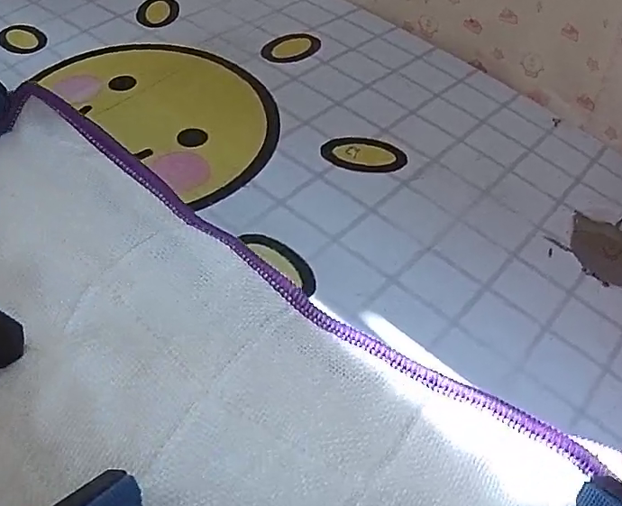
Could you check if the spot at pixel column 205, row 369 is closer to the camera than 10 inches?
Yes.
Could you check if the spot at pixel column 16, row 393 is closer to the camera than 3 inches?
No.
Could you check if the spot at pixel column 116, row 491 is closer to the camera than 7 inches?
Yes.
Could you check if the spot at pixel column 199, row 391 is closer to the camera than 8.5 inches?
Yes.
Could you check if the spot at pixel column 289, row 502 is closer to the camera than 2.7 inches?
No.
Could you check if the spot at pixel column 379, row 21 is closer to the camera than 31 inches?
Yes.
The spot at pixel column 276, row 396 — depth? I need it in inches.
Somewhere near 6.6 inches.
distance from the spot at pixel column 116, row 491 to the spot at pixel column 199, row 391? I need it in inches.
It comes to 2.1 inches.
